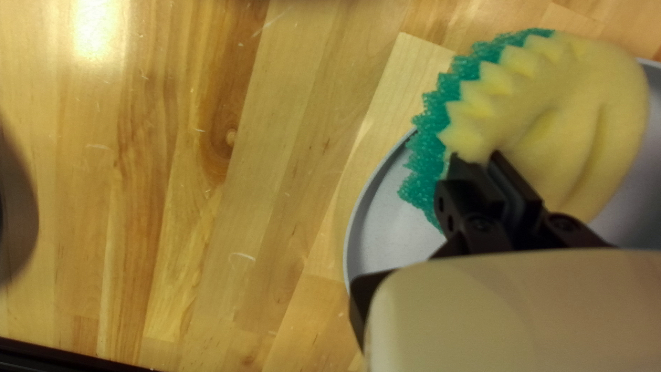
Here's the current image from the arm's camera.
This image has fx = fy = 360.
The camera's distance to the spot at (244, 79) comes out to 211 mm.
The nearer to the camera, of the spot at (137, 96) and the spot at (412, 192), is the spot at (412, 192).
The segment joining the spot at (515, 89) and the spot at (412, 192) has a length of 58 mm.
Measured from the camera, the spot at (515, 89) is 139 mm away.
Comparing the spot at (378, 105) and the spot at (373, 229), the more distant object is the spot at (373, 229).
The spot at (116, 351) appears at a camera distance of 315 mm.
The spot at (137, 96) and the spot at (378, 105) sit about 142 mm from each other.
